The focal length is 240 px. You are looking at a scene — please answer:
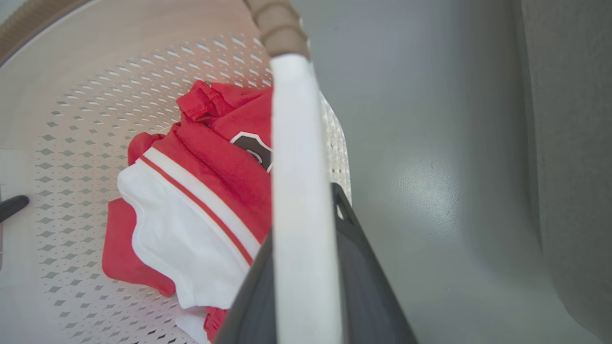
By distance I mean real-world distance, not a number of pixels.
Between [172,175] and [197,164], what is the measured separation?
0.017 meters

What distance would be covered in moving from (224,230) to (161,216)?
0.182 feet

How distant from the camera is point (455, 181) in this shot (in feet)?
0.691

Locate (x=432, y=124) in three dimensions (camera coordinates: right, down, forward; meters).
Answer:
(0.115, -0.042, 0.210)

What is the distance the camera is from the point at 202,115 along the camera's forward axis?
0.573ft

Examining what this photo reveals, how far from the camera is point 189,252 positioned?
0.515 ft

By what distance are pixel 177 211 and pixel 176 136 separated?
54mm

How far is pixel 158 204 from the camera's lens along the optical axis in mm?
165

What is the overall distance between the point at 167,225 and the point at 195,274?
39mm

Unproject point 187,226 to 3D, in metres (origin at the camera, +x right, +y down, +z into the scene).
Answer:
(-0.079, 0.037, 0.156)

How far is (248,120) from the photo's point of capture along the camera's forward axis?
176 mm

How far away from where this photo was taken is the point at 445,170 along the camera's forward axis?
211mm

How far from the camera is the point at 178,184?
0.156 metres

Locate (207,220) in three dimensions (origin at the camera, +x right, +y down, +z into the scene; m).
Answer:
(-0.062, 0.031, 0.148)

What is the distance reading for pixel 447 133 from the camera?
20.9 cm

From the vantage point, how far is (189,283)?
0.557 feet
